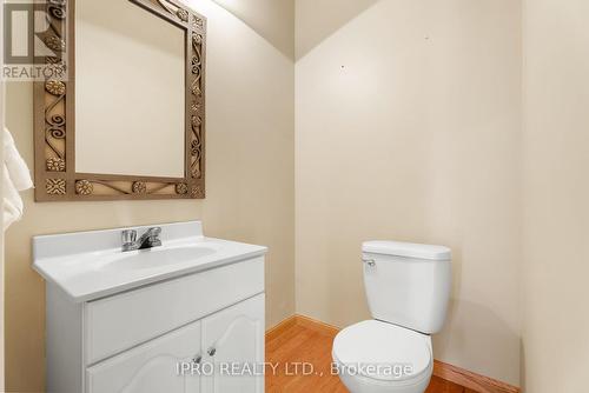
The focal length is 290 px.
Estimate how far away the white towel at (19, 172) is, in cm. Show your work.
Opposite edges: (5, 126), (5, 231)
Actual size ~ 26.4 cm
Size in pixels = 231 - 126 = 105 px
Depth = focal length * actual size / size in pixels = 290 * 26.4 / 105 = 72.9 cm
